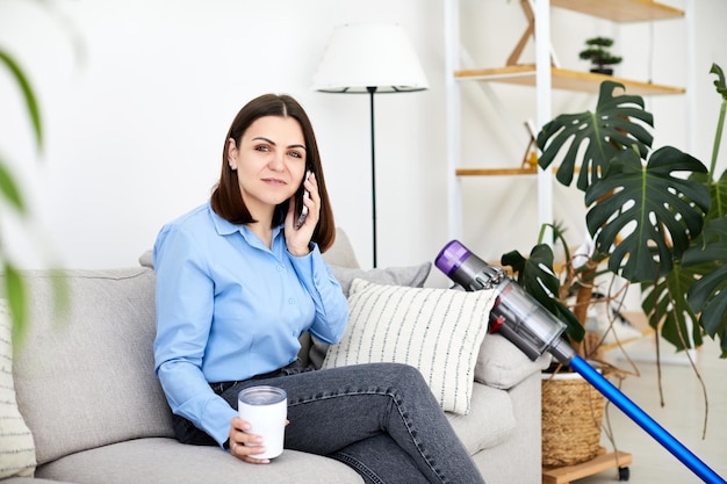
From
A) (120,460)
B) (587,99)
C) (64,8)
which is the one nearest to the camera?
(120,460)

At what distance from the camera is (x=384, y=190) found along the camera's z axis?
3891mm

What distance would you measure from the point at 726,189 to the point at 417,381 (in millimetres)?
1499

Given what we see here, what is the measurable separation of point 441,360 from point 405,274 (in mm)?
501

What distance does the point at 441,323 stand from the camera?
93.5 inches

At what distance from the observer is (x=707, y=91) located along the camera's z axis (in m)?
6.27

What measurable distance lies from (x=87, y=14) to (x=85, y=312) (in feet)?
3.20

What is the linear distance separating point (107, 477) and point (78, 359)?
1.00 ft

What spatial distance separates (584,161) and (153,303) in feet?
4.41

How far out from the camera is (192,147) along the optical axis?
9.70 ft

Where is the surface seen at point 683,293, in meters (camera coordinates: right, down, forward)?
(1.10, 0.18, 3.19)

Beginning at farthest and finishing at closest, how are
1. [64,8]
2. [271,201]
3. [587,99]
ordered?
[587,99], [64,8], [271,201]

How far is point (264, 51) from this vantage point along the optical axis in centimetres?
324

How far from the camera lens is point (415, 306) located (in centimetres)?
244

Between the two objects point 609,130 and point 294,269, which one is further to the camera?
point 609,130

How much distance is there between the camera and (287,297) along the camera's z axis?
204cm

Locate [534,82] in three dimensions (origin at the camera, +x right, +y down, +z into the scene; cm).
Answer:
(79, -74, 430)

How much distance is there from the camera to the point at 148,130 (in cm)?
278

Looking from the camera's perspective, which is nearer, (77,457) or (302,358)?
(77,457)

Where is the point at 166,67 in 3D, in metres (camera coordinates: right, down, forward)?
(-0.60, -0.53, 2.84)

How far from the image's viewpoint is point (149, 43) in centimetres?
277

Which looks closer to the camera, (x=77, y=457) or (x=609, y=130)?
(x=77, y=457)

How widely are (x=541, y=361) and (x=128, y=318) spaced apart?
115cm
